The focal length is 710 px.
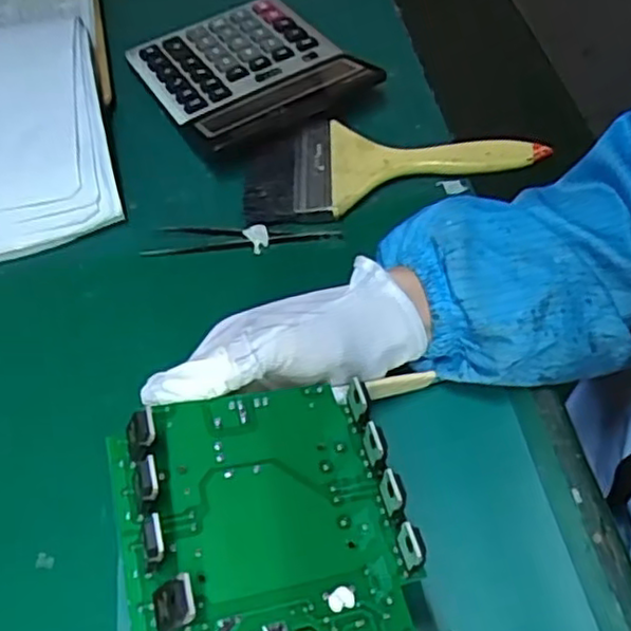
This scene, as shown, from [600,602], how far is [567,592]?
15 millimetres

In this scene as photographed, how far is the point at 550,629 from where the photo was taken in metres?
0.33

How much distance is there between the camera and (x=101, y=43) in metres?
0.61

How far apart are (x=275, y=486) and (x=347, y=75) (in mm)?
333

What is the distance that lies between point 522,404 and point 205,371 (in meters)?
0.18

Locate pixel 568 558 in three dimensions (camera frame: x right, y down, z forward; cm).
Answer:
(11.9, 11.5, 33.7)

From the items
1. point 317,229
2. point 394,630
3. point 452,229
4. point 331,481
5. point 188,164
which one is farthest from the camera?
point 188,164

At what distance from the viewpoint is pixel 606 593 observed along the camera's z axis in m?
0.33

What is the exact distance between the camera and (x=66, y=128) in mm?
489

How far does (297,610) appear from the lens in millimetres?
273

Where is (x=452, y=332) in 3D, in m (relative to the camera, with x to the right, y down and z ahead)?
(0.073, 0.009, 0.377)

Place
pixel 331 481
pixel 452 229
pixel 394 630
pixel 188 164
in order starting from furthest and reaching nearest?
pixel 188 164 → pixel 452 229 → pixel 331 481 → pixel 394 630

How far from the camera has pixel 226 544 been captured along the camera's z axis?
0.28 metres

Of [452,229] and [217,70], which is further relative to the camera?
[217,70]

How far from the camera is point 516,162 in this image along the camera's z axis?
1.590ft

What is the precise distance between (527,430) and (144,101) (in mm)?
391

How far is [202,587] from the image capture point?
0.888ft

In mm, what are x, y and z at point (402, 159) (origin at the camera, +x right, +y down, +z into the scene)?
(60, -109, 489)

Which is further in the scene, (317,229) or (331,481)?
(317,229)

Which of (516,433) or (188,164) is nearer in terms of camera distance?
(516,433)

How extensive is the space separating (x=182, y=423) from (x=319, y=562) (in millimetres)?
82

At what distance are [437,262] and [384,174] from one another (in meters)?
0.14

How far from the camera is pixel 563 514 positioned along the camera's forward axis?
0.35 metres
